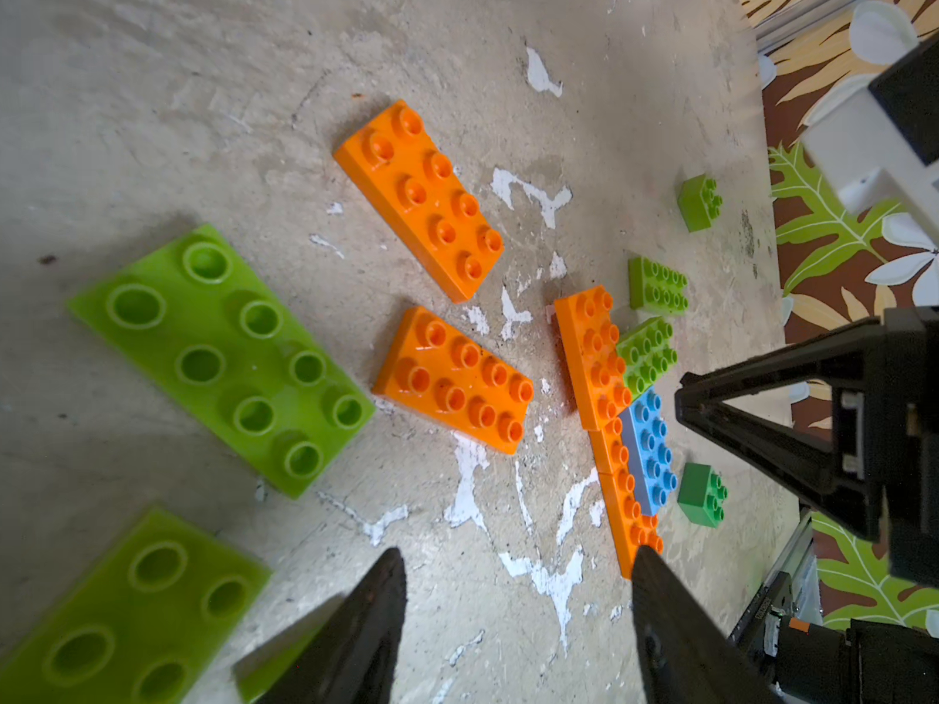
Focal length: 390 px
If a lamp at the camera lit two equally pale objects, which would get less light, the lime green brick at (185,311) or the blue brick at (643,426)?
The blue brick.
Does a tool sliding straight from the lime green brick at (185,311) to the blue brick at (643,426) move toward the image's right edge?
Yes.
For someone facing the camera, would it be right to tell them the lime green brick at (185,311) is on their right compared to the orange brick at (393,162)?
Yes.
If a laser pointer held at the blue brick at (643,426) put its dot on the orange brick at (393,162), in which direction across the image was it shining, left or right?
Left.
Reading the image from its top edge downward, does the orange brick at (393,162) come before the lime green brick at (185,311)?
Yes.
Trimming the picture strip by strip from its top, does the orange brick at (393,162) survive longer than the blue brick at (643,426)?
No.
